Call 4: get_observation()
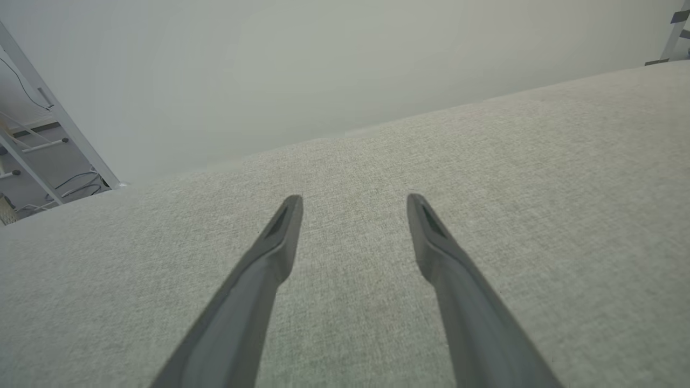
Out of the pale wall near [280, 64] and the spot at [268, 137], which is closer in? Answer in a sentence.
Checking the pale wall near [280, 64] against the spot at [268, 137], the one with less depth is the pale wall near [280, 64].
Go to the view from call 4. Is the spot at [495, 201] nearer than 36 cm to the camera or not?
yes
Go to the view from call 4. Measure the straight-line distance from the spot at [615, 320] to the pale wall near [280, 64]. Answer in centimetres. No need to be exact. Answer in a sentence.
Measured point to point, the spot at [615, 320] and the pale wall near [280, 64] are 49 cm apart.
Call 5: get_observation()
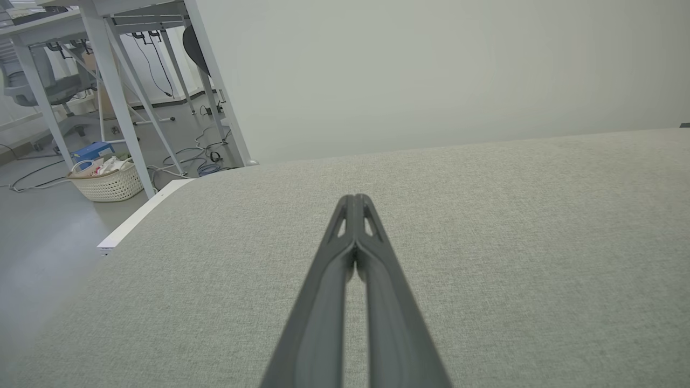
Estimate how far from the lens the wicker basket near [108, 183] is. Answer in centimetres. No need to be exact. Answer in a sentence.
Relative to the camera, the wicker basket near [108, 183] sits at a depth of 116 cm.
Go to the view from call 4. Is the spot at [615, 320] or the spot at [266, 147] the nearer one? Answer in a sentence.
Measured from the camera, the closer of the spot at [615, 320] and the spot at [266, 147] is the spot at [615, 320].
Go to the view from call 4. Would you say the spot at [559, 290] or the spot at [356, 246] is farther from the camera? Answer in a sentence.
For the spot at [559, 290] versus the spot at [356, 246], the deeper object is the spot at [356, 246].
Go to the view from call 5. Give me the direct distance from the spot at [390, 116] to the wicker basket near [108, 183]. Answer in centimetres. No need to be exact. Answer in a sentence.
In the real scene, the spot at [390, 116] and the wicker basket near [108, 183] are separated by 130 cm, point to point.
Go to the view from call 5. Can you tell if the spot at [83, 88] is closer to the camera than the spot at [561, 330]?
no
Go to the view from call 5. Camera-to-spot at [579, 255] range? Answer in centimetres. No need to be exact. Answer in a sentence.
The z-distance from the camera to the spot at [579, 255] is 24 cm.
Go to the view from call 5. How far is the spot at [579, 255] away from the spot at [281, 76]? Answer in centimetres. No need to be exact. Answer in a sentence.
Going straight from the spot at [579, 255] to the spot at [281, 76] covers 66 cm.
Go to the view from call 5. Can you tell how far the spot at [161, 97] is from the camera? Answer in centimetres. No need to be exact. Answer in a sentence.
Looking through the camera, the spot at [161, 97] is about 242 cm away.
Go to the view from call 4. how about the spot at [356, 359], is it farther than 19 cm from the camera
no
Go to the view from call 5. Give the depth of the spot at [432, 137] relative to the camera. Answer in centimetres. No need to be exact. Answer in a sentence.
The photo places the spot at [432, 137] at a depth of 70 cm.
